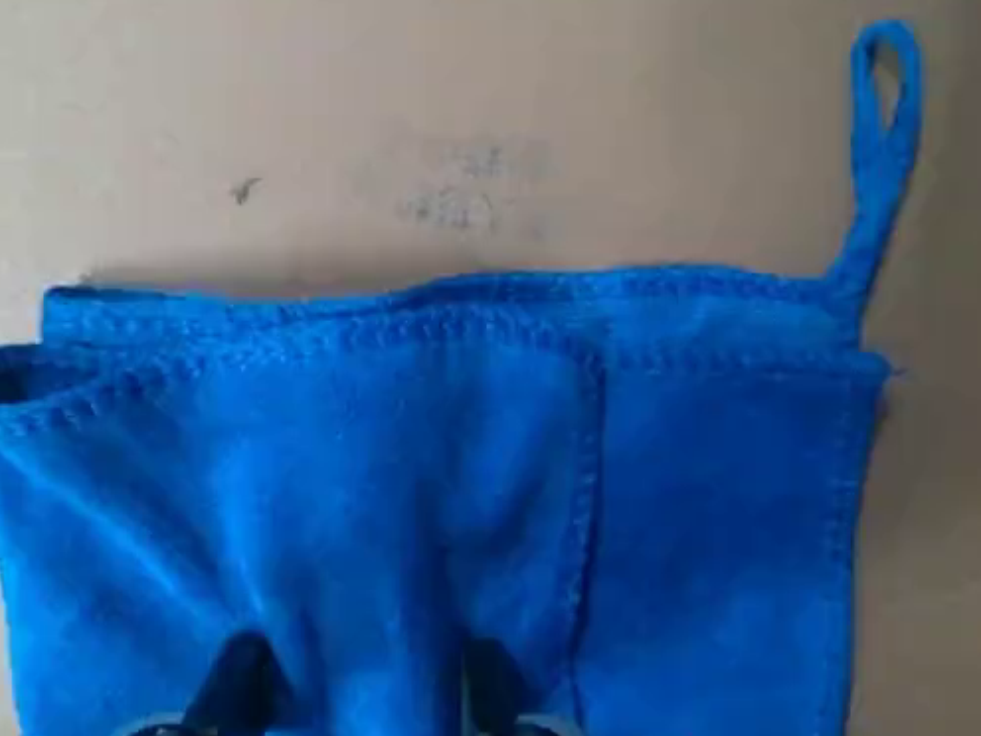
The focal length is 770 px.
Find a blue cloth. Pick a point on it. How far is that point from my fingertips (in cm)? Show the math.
Where the fingertips would meet: pixel (368, 671), depth: about 15.6 cm
Blue cloth: pixel (594, 473), depth: about 14.3 cm
Ahead = object depth - fingertip depth = 14.3 - 15.6 = -1.3 cm
Right of the fingertips: about 4.3 cm
Down from the fingertips: about -4.1 cm
Straight-line distance = sqrt(ahead^2 + right^2 + down^2) = sqrt((-1.3)^2 + 4.3^2 + (-4.1)^2) = 6.1 cm
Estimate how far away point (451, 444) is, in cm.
13.8
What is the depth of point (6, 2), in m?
0.133
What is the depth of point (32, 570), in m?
0.141
